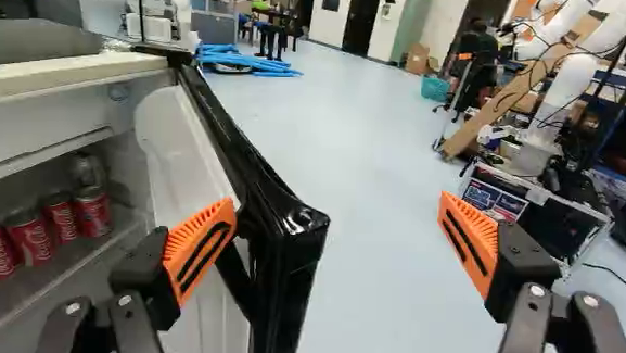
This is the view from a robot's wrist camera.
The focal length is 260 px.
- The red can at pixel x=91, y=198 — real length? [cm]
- 10.6 cm
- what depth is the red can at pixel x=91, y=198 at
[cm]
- 52.0 cm
